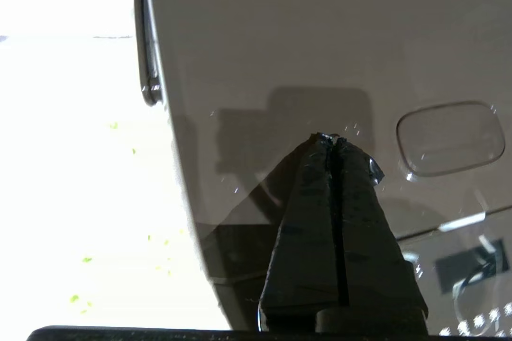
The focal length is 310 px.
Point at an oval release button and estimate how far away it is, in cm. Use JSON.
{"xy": [450, 139], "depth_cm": 17.1}
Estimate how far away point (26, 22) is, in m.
0.328
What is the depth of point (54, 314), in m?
0.275
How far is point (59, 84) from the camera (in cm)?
32.5
